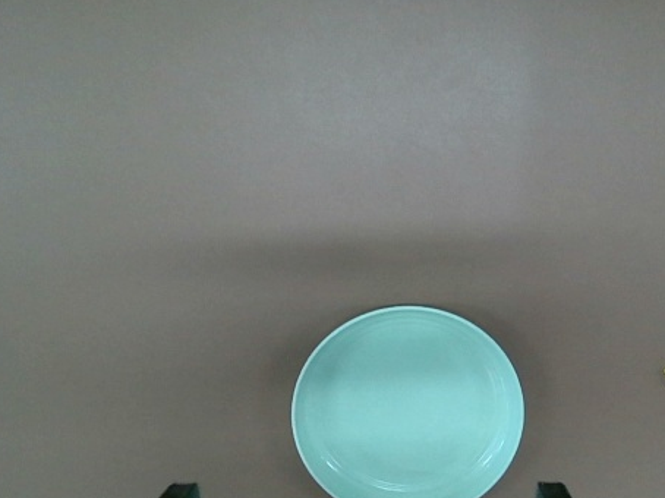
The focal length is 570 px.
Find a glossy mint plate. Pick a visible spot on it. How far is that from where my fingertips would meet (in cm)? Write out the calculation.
Where the fingertips would meet: pixel (370, 494), depth ≈ 16.4 cm
Glossy mint plate: pixel (409, 412), depth ≈ 50.5 cm
Ahead = object depth - fingertip depth = 50.5 - 16.4 = 34.1 cm
Right of the fingertips ≈ 1.3 cm
Down from the fingertips ≈ 5.5 cm
Straight-line distance = √(ahead² + right² + down²) = √(34.1² + 1.3² + 5.5²) = 34.6 cm
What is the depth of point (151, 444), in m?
0.51
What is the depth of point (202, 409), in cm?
50.5
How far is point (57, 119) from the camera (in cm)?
45.2
